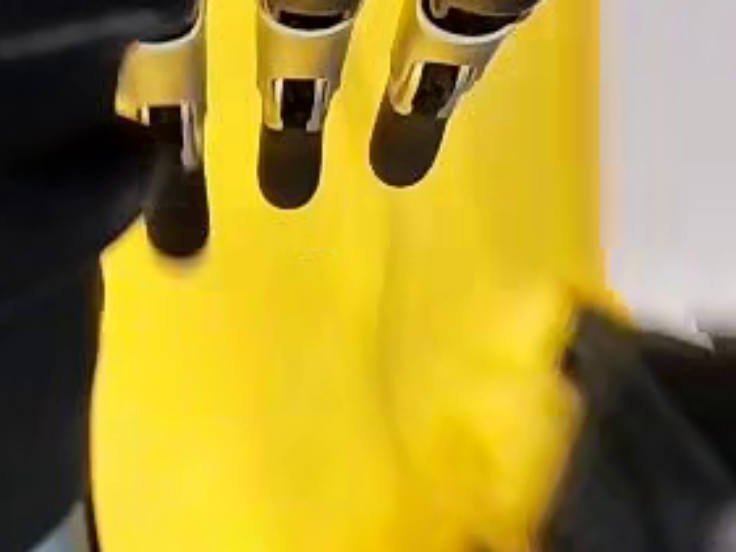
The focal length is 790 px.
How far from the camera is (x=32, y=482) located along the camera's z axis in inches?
2.44

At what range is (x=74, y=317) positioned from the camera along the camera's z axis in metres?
0.062

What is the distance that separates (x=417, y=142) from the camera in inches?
6.30

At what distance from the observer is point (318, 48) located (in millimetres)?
130

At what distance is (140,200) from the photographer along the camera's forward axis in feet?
0.206

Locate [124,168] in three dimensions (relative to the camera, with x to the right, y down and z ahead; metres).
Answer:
(-0.019, -0.008, 0.060)

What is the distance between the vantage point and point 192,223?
152 mm

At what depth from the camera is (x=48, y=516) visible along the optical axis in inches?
2.53

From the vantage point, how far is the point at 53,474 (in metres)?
0.064

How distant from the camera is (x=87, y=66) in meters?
0.054
